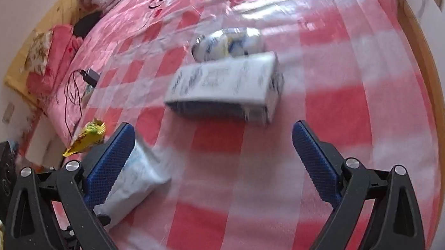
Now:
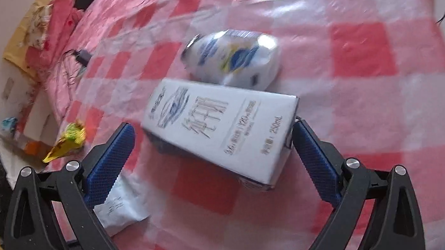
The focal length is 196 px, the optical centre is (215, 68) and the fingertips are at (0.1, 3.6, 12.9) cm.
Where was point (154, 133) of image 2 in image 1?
[178, 100]
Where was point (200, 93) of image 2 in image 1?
[210, 67]
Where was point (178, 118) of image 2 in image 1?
[196, 84]
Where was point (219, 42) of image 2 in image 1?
[219, 38]
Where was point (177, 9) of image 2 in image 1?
[182, 23]
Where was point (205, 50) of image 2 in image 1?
[209, 44]
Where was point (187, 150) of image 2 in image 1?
[206, 99]
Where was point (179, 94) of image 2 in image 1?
[194, 71]
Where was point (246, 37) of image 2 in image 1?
[238, 32]
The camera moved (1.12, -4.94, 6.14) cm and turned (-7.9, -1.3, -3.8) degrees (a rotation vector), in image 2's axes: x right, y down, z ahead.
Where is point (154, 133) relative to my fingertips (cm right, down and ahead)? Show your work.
In image 1: (178, 100)
Lens distortion: small
Corrected for the turn = (178, 100) rotated by (7.9, 1.3, 3.8) degrees = (182, 70)
Parallax in y = 70 - 133 = -63 px
Pixels from centre = 70 - 68 = 2 px
Depth = (focal length × move down - pixels from centre × move ahead) / parallax = (196 × (-4.94) - 2 × 6.14) / (-63) = (-968.24 - 12.28) / (-63) = -980.52 / (-63) = 15.6 cm
Right of the camera ≈ -5.2 cm
Down from the camera ≈ 5.6 cm
From the fingertips = (right, down, depth) - fingertips = (-5.2, 5.6, 15.6) - (0.1, 3.6, 12.9) = (-5.3, 2.0, 2.7) cm
Between the fingers? no
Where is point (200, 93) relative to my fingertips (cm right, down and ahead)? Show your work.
In image 1: (210, 67)
Lens distortion: small
Corrected for the turn = (210, 67) rotated by (7.9, 1.3, 3.8) degrees = (215, 40)
Parallax in y = 40 - 93 = -53 px
Pixels from centre = 40 - 68 = -28 px
Depth = (focal length × move down - pixels from centre × move ahead) / parallax = (196 × (-4.94) - (-28) × 6.14) / (-53) = (-968.24 - (-171.92)) / (-53) = -796.32 / (-53) = 15.0 cm
Right of the camera = (x - centre x) × depth / focal length = (200 - 215) × 15.0 / 196 = -1.1 cm
Down from the camera = (y - centre y) × depth / focal length = (93 - 68) × 15.0 / 196 = 1.9 cm
From the fingertips = (right, down, depth) - fingertips = (-1.1, 1.9, 15.0) - (0.1, 3.6, 12.9) = (-1.2, -1.7, 2.1) cm
Between the fingers? no
